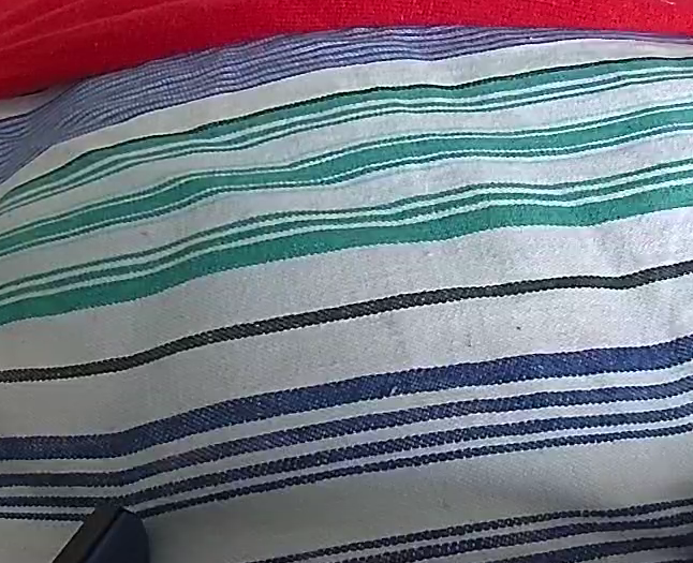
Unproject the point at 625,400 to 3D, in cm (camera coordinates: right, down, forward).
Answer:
(4.4, 1.9, 9.7)

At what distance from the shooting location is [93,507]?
4.04 inches

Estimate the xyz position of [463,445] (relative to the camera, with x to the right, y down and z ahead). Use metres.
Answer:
(0.017, 0.024, 0.096)

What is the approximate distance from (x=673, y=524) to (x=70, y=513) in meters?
0.10

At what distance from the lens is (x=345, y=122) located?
0.476 ft

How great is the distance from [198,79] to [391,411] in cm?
11.5

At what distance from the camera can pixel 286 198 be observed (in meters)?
0.13

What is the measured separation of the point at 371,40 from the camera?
0.17 m

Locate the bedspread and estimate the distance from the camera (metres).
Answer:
[519,282], 0.112 metres

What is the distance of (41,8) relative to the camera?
0.790 ft

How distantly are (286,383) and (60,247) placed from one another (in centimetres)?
6.6

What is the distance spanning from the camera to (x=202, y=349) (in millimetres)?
114

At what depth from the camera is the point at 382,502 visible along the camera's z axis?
94 mm

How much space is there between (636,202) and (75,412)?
113mm

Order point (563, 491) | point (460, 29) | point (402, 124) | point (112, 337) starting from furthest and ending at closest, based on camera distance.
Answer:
1. point (460, 29)
2. point (402, 124)
3. point (112, 337)
4. point (563, 491)

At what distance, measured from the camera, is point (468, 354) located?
0.345ft

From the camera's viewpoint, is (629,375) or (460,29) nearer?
(629,375)

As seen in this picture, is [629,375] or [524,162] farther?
[524,162]
